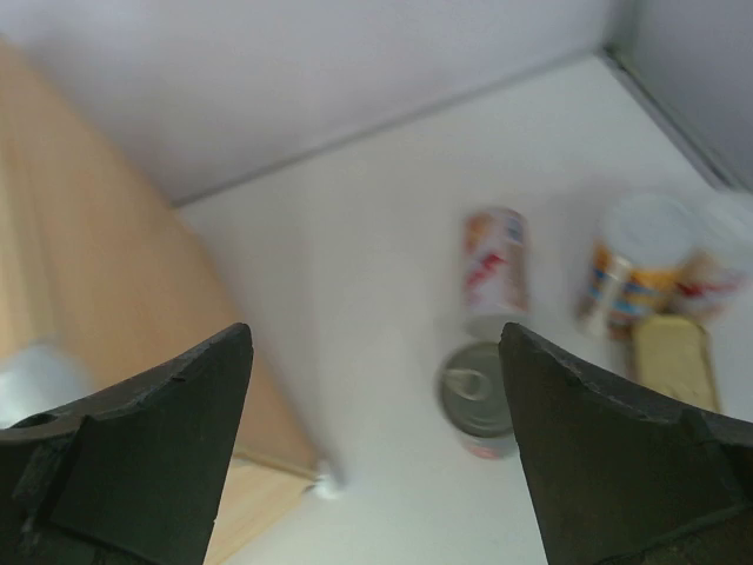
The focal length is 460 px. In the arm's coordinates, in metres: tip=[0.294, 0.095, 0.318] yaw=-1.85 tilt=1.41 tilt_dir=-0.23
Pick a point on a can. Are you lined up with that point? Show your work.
Can: at (495, 285)
Where the gripper would land if it went straight down: (458, 464)
Offset right in the picture: about 0.052 m
Offset up in the picture: about 0.147 m
Picture right, in the arm's axes = (cos(yaw), sin(yaw)) = (cos(-1.85), sin(-1.85)) = (-0.276, -0.961)
Picture up, in the arm's axes = (-sin(yaw), cos(yaw)) = (0.961, -0.276)
Move = offset right * picture right + offset up * picture up = 0.052 * (-0.276, -0.961) + 0.147 * (0.961, -0.276) = (0.127, -0.091) m
New position = tip + move = (0.294, 0.095) + (0.127, -0.091) = (0.421, 0.004) m
Distance to move = sqrt(0.127^2 + (-0.091)^2) = 0.156 m
Lined up (within 0.02 m)? 0.156 >= 0.02, so no
